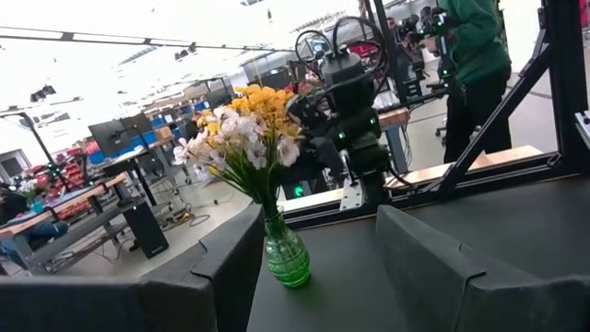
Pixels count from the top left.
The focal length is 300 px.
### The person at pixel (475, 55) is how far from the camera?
I'd estimate 146.9 cm.

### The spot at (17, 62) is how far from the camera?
I'd estimate 406.5 cm.

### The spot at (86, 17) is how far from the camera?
I'd estimate 435.8 cm.

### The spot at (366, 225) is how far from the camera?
I'd estimate 63.0 cm.

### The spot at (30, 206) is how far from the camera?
I'd estimate 330.3 cm.

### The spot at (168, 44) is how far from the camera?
I'd estimate 525.4 cm.

